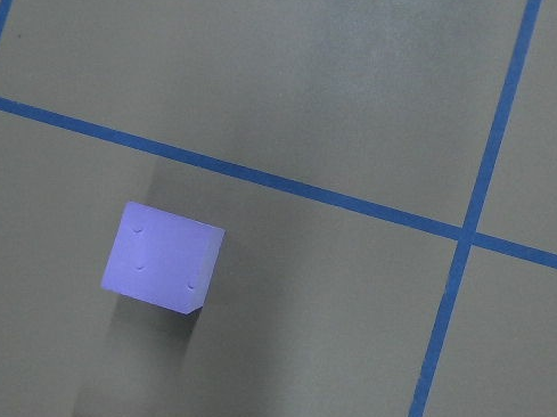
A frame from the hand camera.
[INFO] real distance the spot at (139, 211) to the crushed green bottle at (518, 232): Not in the image
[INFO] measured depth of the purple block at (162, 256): 34.2 cm
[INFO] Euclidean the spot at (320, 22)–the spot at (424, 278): 21.3 cm
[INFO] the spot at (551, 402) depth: 38.7 cm
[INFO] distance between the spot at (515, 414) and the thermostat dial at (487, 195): Not in this picture
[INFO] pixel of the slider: Not in this picture
